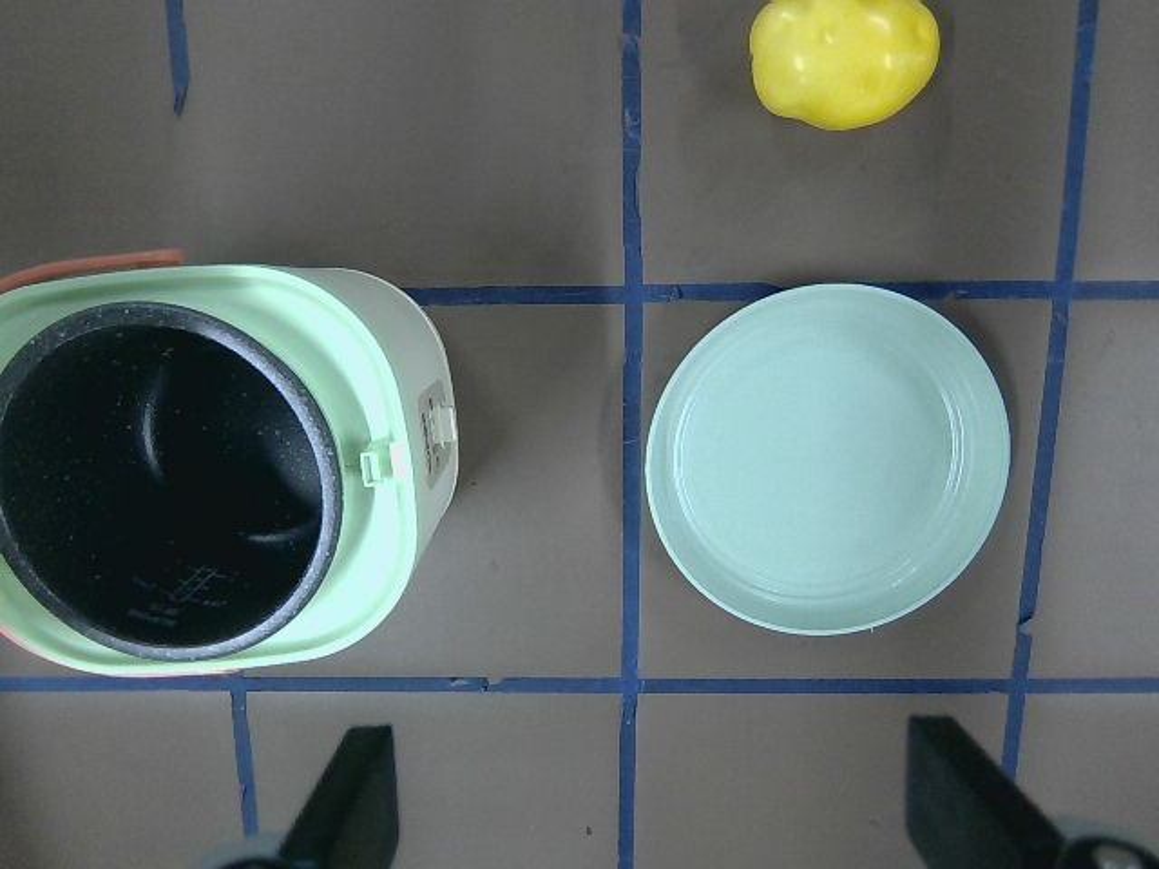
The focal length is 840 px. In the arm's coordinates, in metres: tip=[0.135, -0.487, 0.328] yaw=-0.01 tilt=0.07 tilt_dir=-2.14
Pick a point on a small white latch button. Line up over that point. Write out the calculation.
Small white latch button: pixel (442, 424)
Spot straight below the gripper: (625, 449)
Offset right in the picture ≈ -0.088 m
Offset up in the picture ≈ 0.028 m
Picture right, in the arm's axes = (cos(yaw), sin(yaw)) = (cos(-0.01), sin(-0.01)) = (1.000, -0.010)
Picture up, in the arm's axes = (-sin(yaw), cos(yaw)) = (0.010, 1.000)
Move = offset right × picture right + offset up × picture up = -0.088 × (1.000, -0.010) + 0.028 × (0.010, 1.000) = (-0.088, 0.029) m
Goal = tip + move = (0.135, -0.487) + (-0.088, 0.029) = (0.047, -0.458) m
Length of the move = √((-0.088)² + 0.029²) = 0.093 m
Lined up already (within 0.02 m)? 0.093 ≥ 0.02, so no
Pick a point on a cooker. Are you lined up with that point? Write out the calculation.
Cooker: pixel (390, 362)
Spot straight below the gripper: (625, 449)
Offset right in the picture ≈ -0.093 m
Offset up in the picture ≈ 0.063 m
Picture right, in the arm's axes = (cos(yaw), sin(yaw)) = (cos(-0.01), sin(-0.01)) = (1.000, -0.010)
Picture up, in the arm's axes = (-sin(yaw), cos(yaw)) = (0.010, 1.000)
Move = offset right × picture right + offset up × picture up = -0.093 × (1.000, -0.010) + 0.063 × (0.010, 1.000) = (-0.092, 0.064) m
Goal = tip + move = (0.135, -0.487) + (-0.092, 0.064) = (0.043, -0.423) m
Length of the move = √((-0.092)² + 0.064²) = 0.112 m
Lined up (within 0.02 m)? 0.112 ≥ 0.02, so no
